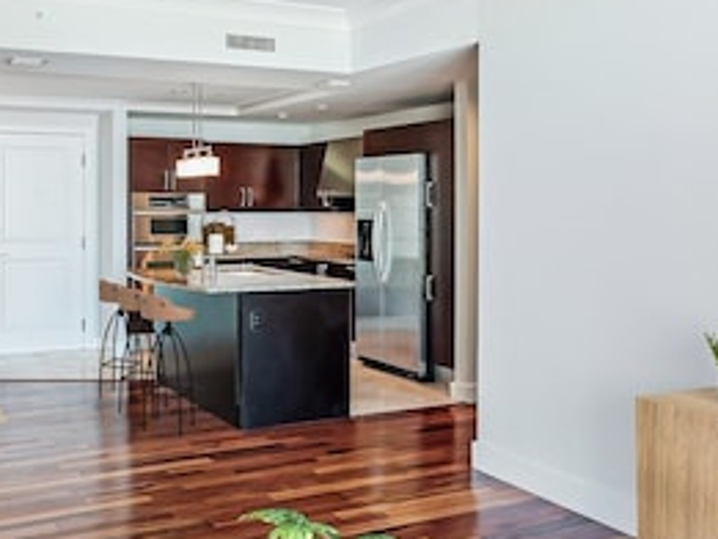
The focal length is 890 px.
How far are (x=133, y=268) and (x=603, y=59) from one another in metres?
5.74

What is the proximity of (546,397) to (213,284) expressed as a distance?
2432 mm

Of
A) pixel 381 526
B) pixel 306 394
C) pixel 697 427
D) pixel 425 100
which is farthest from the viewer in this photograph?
pixel 425 100

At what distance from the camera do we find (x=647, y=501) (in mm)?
3356

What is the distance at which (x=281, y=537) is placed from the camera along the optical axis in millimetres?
1740

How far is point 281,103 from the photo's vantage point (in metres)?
7.87

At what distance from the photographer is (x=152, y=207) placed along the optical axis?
868 centimetres

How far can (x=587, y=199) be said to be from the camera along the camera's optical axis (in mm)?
4146

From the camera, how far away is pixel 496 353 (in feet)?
15.6

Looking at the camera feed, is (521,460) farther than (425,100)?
No

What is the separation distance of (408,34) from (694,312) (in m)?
2.35

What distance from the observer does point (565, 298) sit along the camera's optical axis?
4286 millimetres

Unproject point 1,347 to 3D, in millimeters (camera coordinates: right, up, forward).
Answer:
(-3395, -749, 8061)

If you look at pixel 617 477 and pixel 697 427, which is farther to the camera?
pixel 617 477

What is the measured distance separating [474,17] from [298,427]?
8.81ft

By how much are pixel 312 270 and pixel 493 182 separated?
4994 mm

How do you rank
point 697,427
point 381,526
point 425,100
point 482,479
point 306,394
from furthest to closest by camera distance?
point 425,100 > point 306,394 > point 482,479 > point 381,526 > point 697,427

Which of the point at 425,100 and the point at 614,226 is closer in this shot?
the point at 614,226

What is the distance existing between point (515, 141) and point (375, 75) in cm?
154

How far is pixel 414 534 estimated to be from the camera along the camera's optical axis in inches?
152

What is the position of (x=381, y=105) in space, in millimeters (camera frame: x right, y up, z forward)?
(176, 1498, 8158)

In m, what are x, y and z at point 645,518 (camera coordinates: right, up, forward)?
(1.00, -0.88, 3.38)

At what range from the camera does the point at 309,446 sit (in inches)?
205
